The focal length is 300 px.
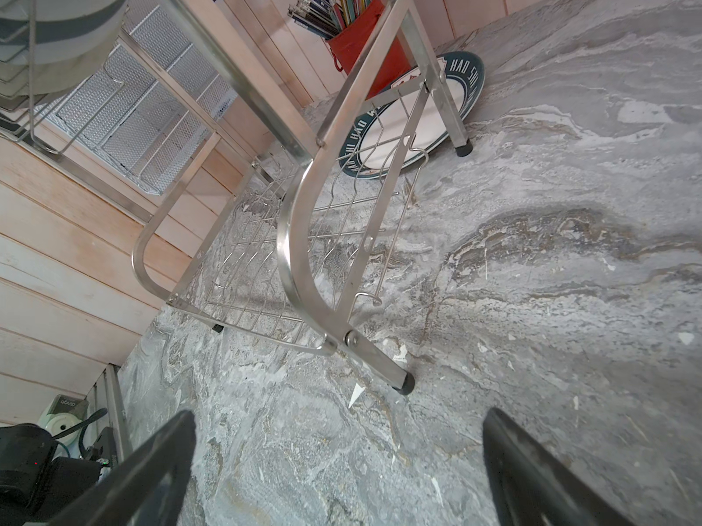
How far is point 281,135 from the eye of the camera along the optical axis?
0.143m

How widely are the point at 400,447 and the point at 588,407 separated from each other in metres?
0.111

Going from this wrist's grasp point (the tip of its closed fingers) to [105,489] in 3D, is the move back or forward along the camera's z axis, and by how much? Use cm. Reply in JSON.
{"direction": "back", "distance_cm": 3.7}

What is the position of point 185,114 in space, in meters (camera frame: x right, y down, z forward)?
(-0.323, -0.272, 0.555)

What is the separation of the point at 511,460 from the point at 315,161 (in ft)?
0.451

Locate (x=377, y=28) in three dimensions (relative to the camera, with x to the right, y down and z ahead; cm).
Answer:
(1.8, -15.2, 20.3)

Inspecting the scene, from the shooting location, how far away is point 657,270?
175 mm

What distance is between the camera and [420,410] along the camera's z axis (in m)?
0.209

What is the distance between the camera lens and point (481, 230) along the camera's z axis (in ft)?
0.835

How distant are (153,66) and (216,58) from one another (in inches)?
13.53

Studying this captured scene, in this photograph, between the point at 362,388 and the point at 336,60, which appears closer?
the point at 362,388

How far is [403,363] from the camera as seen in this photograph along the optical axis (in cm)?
23.4

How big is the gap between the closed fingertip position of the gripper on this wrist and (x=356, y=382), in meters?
0.161

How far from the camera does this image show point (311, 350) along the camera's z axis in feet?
0.592

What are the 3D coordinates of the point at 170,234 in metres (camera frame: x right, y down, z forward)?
(-0.428, -0.063, 0.674)

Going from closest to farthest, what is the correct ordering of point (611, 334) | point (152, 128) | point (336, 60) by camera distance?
point (611, 334)
point (336, 60)
point (152, 128)

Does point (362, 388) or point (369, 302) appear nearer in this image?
point (362, 388)

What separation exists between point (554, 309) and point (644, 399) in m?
0.056

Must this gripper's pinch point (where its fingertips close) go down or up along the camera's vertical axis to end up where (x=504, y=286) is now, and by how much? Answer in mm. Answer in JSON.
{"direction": "up", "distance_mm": 33}

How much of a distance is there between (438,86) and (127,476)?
306mm

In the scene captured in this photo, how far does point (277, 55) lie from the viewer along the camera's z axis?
68.1 cm

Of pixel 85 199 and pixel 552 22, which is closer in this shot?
pixel 552 22

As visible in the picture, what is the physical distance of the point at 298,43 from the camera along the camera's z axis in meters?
0.628

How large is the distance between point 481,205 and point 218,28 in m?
0.232

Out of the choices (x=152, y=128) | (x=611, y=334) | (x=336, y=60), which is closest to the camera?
(x=611, y=334)

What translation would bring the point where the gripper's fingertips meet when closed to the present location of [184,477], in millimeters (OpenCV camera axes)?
(-38, 4, -19)

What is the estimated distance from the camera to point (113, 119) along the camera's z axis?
1.608 feet
